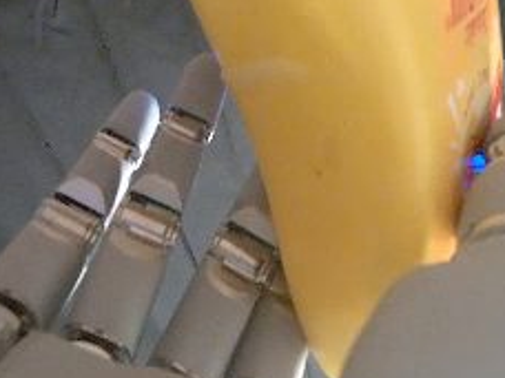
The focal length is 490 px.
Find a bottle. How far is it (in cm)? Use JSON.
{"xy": [346, 82], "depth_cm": 8.7}
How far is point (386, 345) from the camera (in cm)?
5.8
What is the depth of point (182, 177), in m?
0.116
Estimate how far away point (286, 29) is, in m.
0.084
